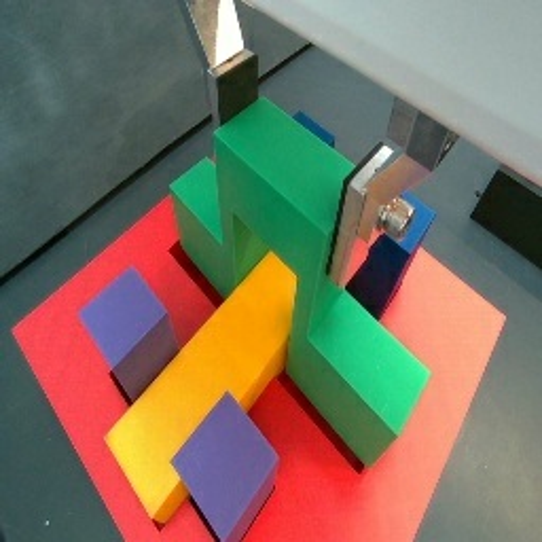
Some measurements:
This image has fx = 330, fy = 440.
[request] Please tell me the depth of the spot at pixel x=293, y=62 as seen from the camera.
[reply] I'd say 17.9 in.
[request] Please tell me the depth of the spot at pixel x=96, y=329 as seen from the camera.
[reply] I'd say 5.9 in.
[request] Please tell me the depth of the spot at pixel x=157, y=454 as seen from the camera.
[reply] I'd say 6.0 in.
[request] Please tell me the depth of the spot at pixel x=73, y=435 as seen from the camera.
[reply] I'd say 7.1 in.
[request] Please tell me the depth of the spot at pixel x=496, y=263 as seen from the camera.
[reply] I'd say 12.2 in.
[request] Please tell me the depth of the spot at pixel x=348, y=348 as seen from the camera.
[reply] I'd say 6.5 in.
